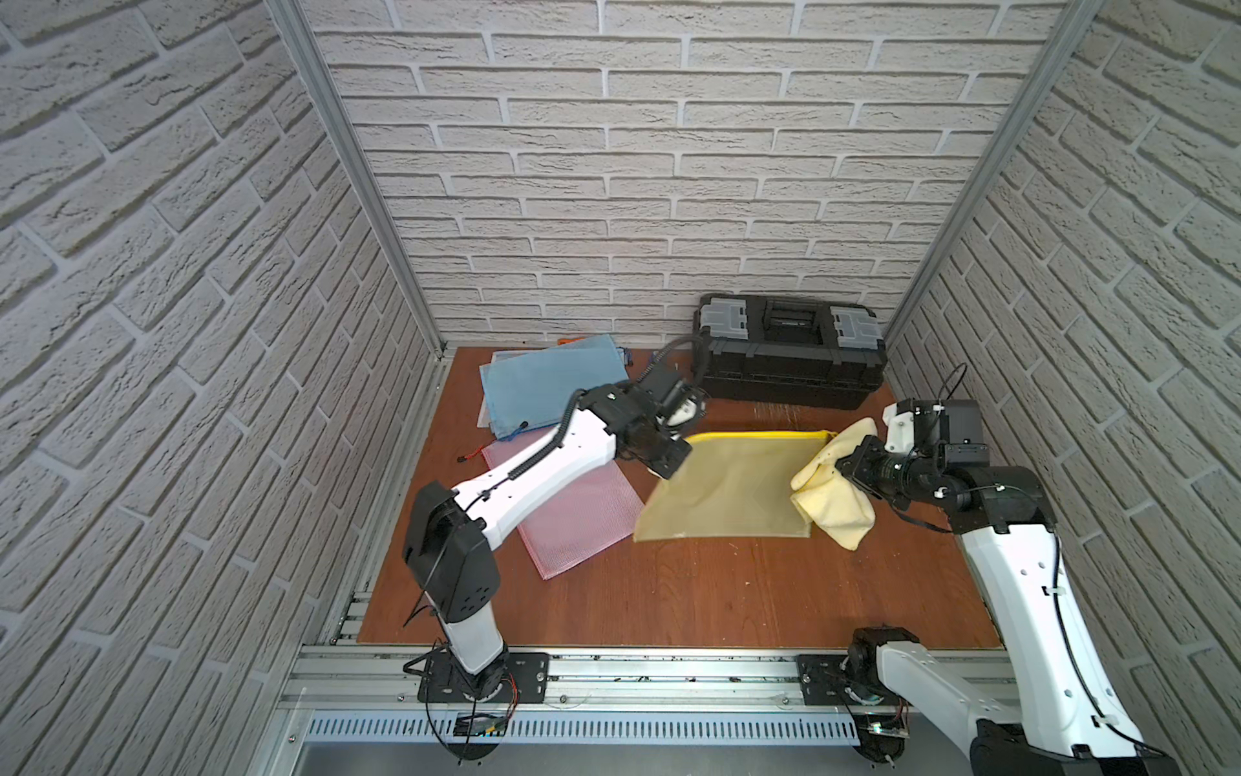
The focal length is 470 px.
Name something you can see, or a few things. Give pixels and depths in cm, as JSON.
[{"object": "black plastic toolbox", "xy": [798, 351], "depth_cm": 99.0}]
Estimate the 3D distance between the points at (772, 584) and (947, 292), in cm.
73.4
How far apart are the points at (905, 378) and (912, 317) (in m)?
0.154
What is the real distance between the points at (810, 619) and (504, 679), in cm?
52.5
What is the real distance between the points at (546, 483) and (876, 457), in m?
0.439
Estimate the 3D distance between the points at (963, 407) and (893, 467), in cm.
11.7
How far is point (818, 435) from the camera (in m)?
0.809
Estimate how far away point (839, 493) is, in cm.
69.7
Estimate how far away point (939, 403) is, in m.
0.532
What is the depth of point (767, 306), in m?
1.024
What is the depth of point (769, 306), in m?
1.020
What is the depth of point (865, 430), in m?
0.751
